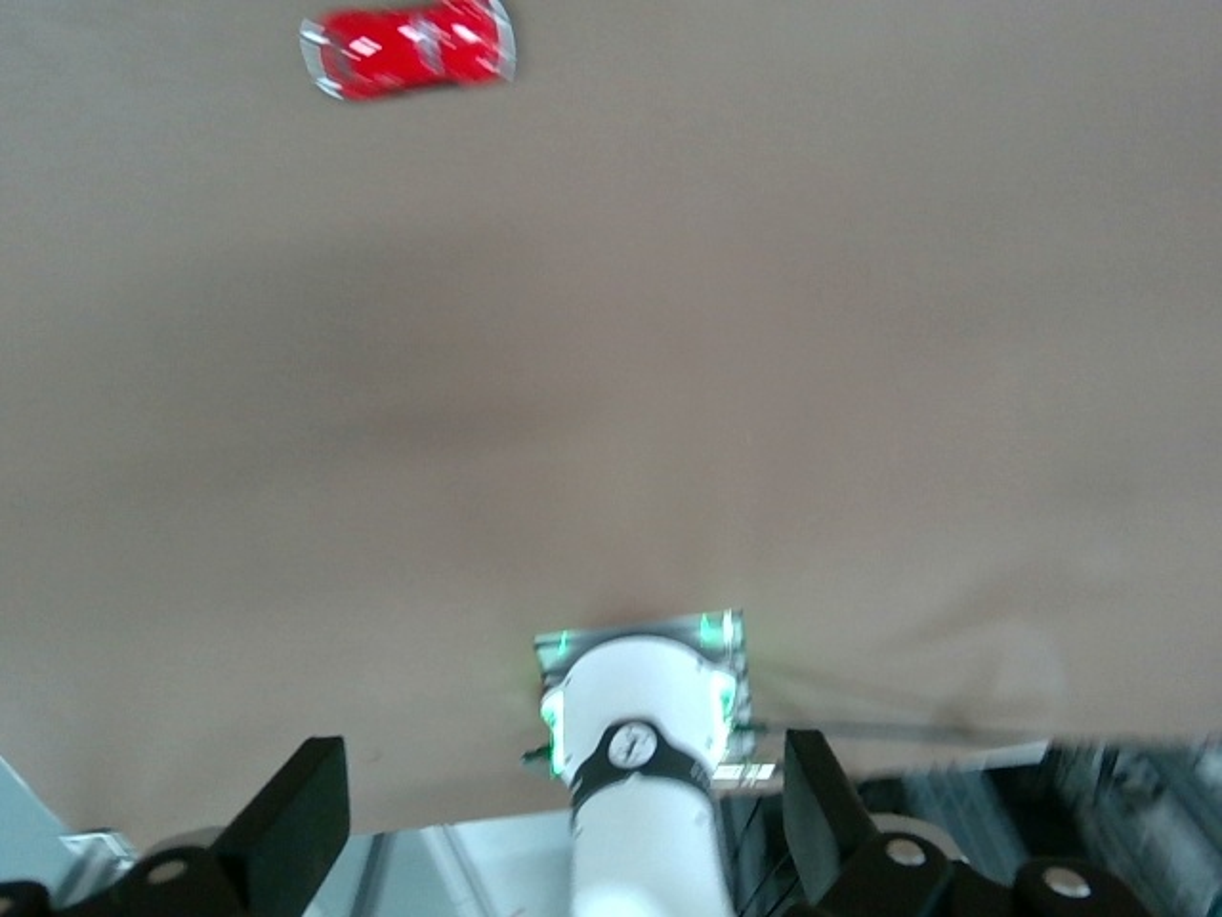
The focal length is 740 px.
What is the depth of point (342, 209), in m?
0.479
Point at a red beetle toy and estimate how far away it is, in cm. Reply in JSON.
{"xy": [363, 56], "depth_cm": 42.8}
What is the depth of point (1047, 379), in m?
0.556
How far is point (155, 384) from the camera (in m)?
0.537
